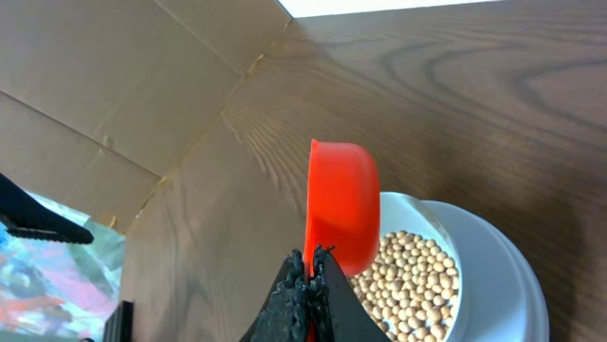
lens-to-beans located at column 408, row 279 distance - 211 millimetres
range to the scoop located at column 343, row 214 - 110 millimetres
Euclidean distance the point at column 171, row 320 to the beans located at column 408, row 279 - 421 millimetres
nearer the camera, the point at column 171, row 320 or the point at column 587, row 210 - the point at column 587, row 210
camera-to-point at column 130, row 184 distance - 880 millimetres
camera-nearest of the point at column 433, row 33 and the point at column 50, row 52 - the point at column 433, row 33
